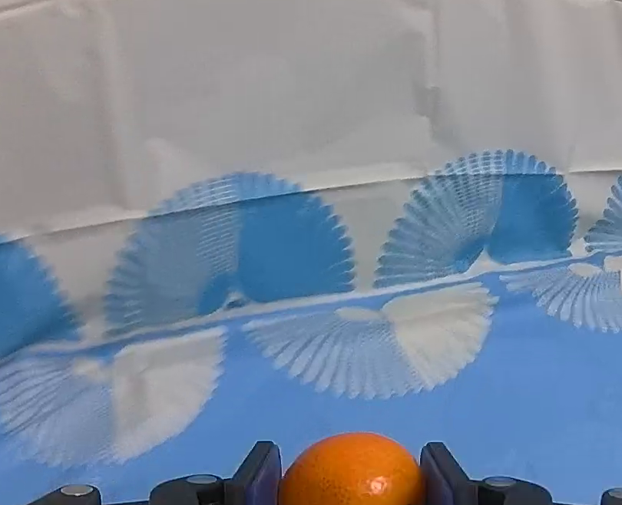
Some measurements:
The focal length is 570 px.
Q1. So is the spot at (43, 344) further from the camera than 40 inches, would you say? True or false?
A1. False.

Q2. Which is nearer to the camera, would you say: the spot at (64, 67) or the spot at (545, 351)?
A2. spot at (64, 67)

Q3. Say the depth of the spot at (72, 470). Report lengths in inches. Number only.
A3. 18

Q4. Straight-line distance, the spot at (341, 146) to the spot at (202, 434), in inches? Number only.
A4. 12

Q5. Distance of the spot at (64, 67) relative to the spot at (545, 351), in inches? Number only.
A5. 21

Q6. How far is the spot at (556, 110) from where the picture was taken, in inches? Number only.
A6. 23

Q7. How far is the spot at (556, 110) away from the spot at (43, 344), in inches? Number only.
A7. 24

Q8. What depth would a depth sensor at the camera report for the spot at (341, 146), in inches? Number only.
A8. 22

